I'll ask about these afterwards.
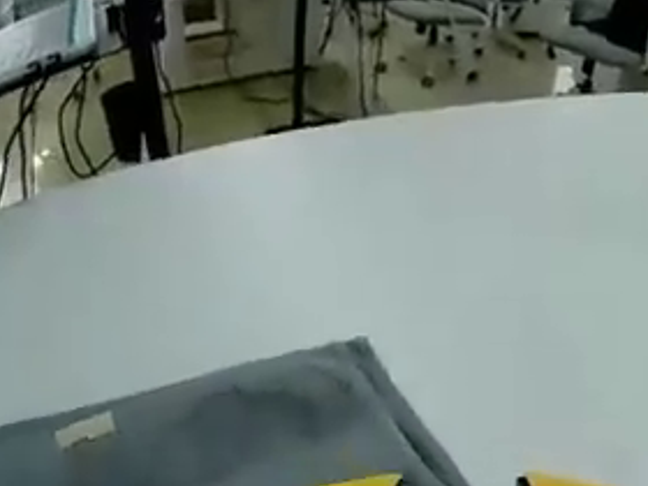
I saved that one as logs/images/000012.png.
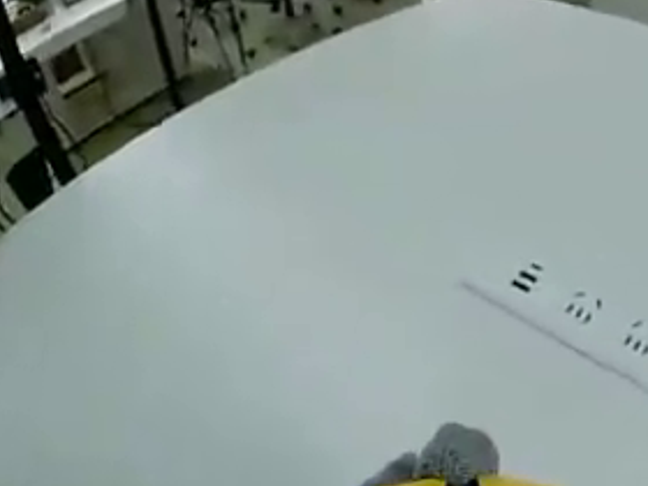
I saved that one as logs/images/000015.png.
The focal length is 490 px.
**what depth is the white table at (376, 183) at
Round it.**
In this image, the depth of the white table at (376, 183) is roughly 41 centimetres.

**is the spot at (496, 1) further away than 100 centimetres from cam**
no

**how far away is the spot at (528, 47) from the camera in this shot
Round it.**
From where the picture was taken, the spot at (528, 47) is about 57 centimetres away.

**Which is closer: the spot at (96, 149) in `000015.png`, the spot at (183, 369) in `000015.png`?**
Between the spot at (96, 149) in `000015.png` and the spot at (183, 369) in `000015.png`, the one that comes first in depth is the spot at (183, 369) in `000015.png`.

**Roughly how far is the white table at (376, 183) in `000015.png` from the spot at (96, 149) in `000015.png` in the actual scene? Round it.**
The actual distance between the white table at (376, 183) in `000015.png` and the spot at (96, 149) in `000015.png` is close to 265 centimetres.

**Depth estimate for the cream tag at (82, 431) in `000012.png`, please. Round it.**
The estimated depth of the cream tag at (82, 431) in `000012.png` from the camera is 25 centimetres.

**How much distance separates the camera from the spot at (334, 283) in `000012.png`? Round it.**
Looking through the camera, the spot at (334, 283) in `000012.png` is about 34 centimetres away.

